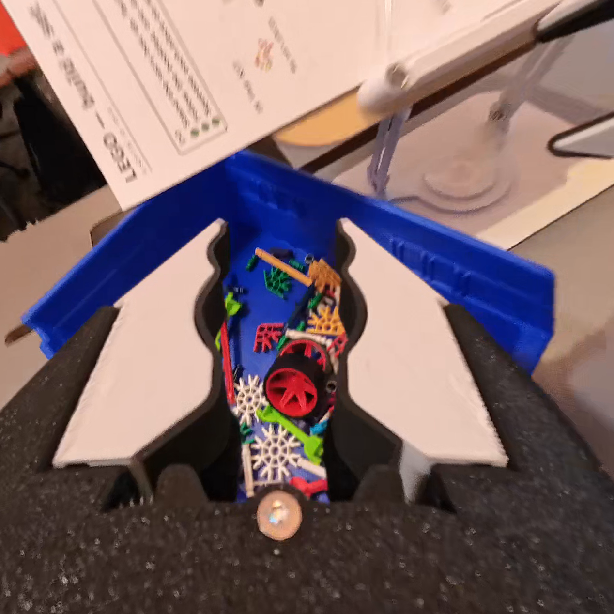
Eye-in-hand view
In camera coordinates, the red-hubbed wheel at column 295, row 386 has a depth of 29 centimeters.
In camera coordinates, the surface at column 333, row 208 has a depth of 29 centimeters.
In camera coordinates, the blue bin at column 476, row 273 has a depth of 24 centimeters.
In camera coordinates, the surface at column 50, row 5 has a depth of 17 centimeters.
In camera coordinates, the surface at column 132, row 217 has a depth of 31 centimeters.
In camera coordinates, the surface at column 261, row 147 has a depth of 47 centimeters.
